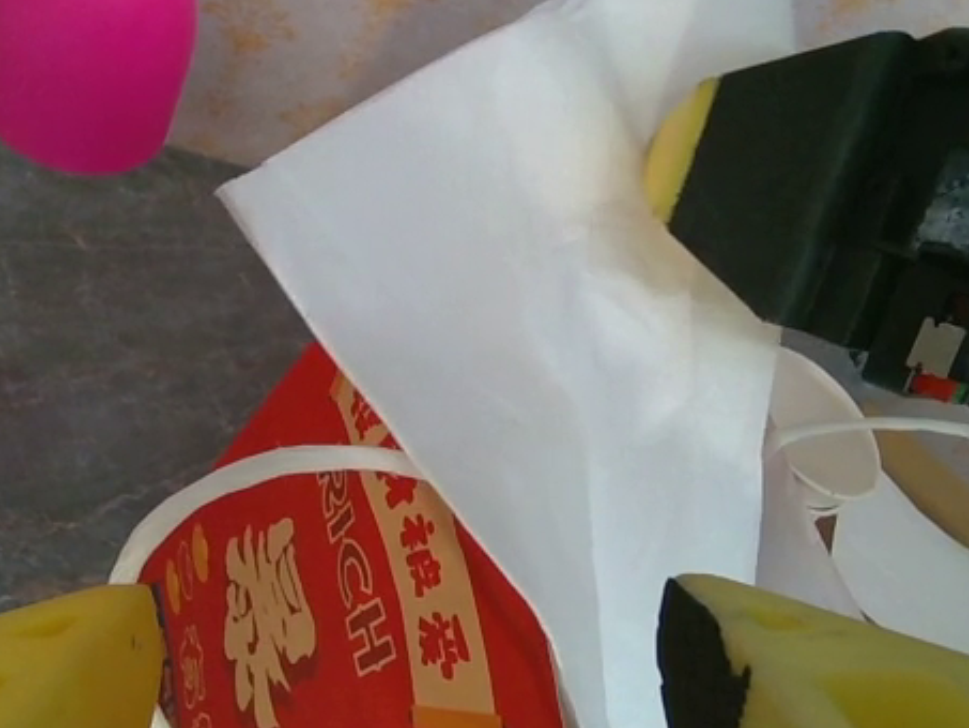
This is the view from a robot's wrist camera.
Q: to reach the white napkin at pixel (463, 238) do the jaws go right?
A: Yes.
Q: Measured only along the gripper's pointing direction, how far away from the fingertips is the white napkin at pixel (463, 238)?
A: Around 104 mm to go.
